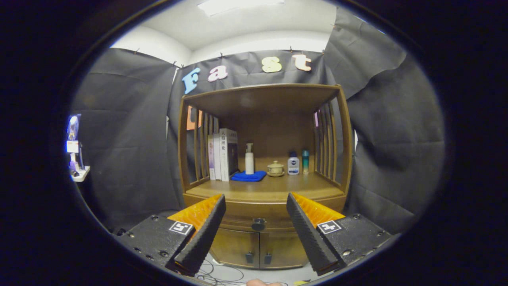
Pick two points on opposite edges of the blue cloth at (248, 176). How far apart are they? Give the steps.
Real span ≈ 15.2 cm
Opposite edges: (232, 177), (264, 176)
Span in pixels = √((264 − 232)² + (177 − 176)²) = 32 px
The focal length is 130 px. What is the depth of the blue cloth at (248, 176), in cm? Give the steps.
Distance = focal length × real span ÷ span in pixels = 130 × 15.2 ÷ 32 = 61.8 cm
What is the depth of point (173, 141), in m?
1.067
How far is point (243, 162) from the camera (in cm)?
71.0
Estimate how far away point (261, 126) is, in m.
0.705
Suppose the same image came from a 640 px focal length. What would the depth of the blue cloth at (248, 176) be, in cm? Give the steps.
Distance = focal length × real span ÷ span in pixels = 640 × 15.2 ÷ 32 = 304.0 cm
